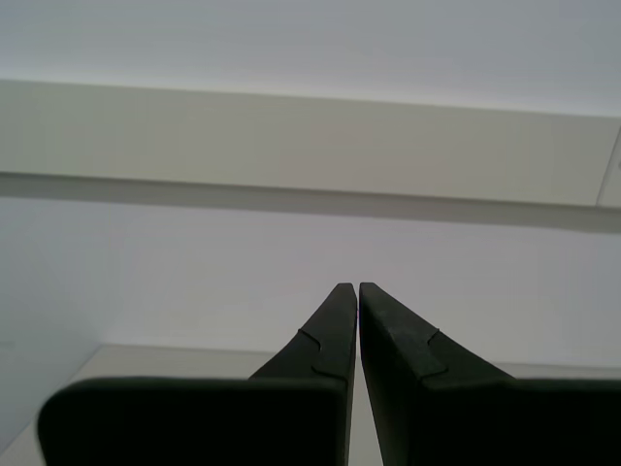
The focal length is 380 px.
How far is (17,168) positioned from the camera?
431 mm

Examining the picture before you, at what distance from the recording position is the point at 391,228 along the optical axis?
0.540 meters

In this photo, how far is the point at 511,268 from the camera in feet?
1.912

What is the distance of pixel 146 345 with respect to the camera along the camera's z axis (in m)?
0.578

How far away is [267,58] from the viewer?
0.434 meters

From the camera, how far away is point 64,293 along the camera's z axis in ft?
1.732

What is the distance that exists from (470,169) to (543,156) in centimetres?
9.9

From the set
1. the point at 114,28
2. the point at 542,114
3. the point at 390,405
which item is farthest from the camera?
the point at 542,114

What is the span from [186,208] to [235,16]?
237 millimetres

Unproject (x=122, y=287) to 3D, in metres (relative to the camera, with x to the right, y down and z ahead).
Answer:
(-0.272, 0.068, 0.531)

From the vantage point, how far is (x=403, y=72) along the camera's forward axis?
44.7 centimetres

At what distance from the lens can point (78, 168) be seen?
0.437 metres

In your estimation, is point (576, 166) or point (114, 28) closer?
point (114, 28)

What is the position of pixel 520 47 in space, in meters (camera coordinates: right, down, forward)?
(0.240, -0.227, 0.445)

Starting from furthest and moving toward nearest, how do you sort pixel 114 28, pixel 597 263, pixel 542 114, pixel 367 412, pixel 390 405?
pixel 597 263 → pixel 367 412 → pixel 542 114 → pixel 114 28 → pixel 390 405

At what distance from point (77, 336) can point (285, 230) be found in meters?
0.347

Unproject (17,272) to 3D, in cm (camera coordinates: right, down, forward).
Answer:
(-40.4, 4.4, 51.2)

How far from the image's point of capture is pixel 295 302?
0.571 metres

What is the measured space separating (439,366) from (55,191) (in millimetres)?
545

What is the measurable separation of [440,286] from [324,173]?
0.856ft

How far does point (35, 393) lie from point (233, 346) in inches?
12.19

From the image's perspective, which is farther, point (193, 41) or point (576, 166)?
point (576, 166)

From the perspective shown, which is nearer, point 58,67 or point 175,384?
point 175,384
